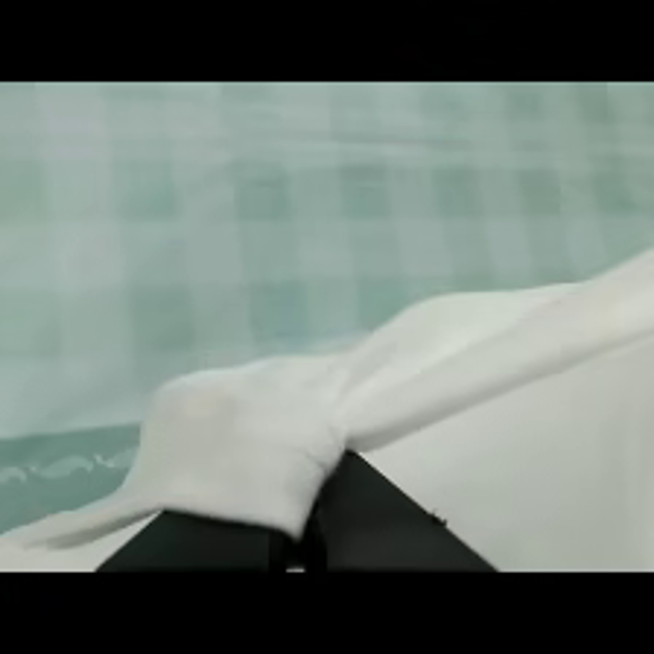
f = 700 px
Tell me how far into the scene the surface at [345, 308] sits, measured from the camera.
Looks like 47.6 cm.

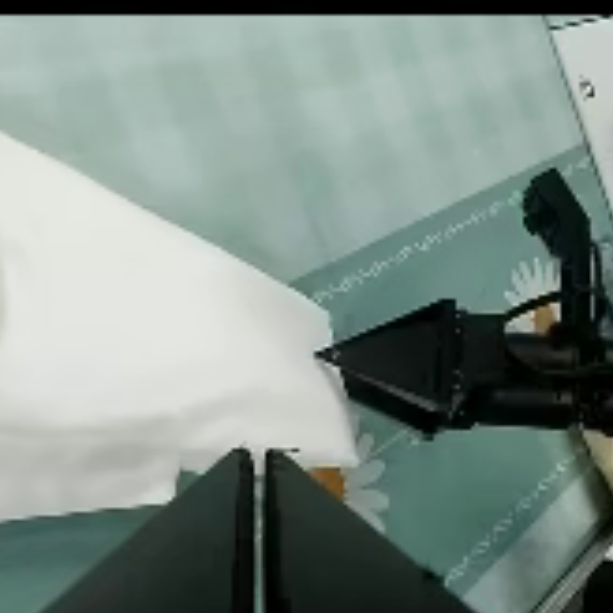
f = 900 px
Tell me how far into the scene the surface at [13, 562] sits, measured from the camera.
Looks like 42.5 cm.

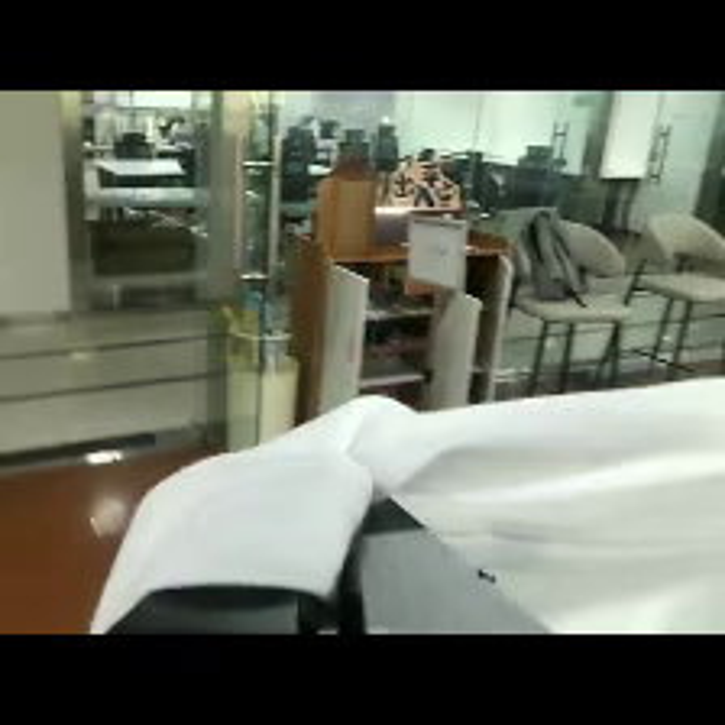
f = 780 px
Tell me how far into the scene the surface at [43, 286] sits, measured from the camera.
Looks like 213.1 cm.

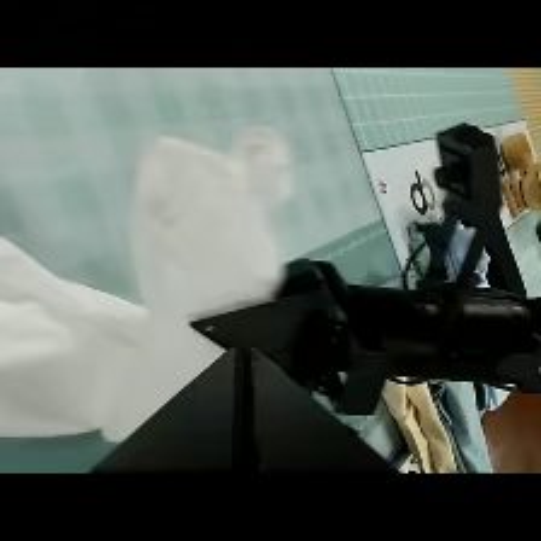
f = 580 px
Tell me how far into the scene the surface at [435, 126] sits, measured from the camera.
Looks like 122.4 cm.

